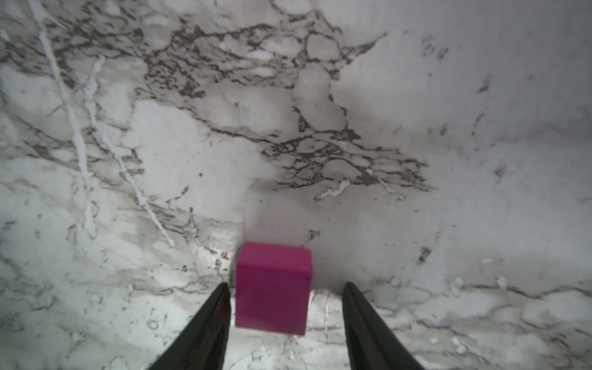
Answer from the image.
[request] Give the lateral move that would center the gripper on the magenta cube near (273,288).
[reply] left 0.4 centimetres
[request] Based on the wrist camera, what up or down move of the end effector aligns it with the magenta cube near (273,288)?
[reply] up 1.3 centimetres
